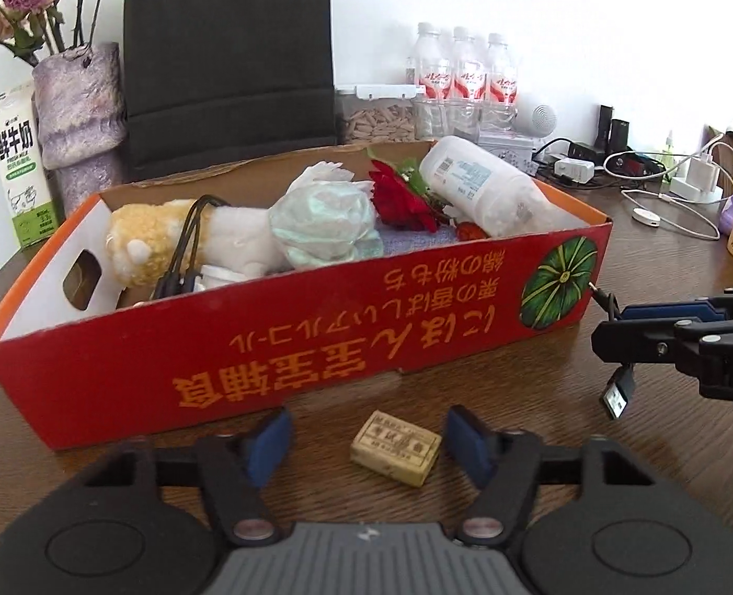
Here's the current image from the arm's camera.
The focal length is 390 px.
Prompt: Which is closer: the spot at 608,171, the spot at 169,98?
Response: The spot at 169,98

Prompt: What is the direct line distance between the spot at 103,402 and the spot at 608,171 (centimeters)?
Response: 79.6 centimeters

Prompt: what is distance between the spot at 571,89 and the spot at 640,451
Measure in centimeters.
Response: 71.7 centimeters

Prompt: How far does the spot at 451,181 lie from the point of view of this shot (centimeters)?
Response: 23.2 centimeters

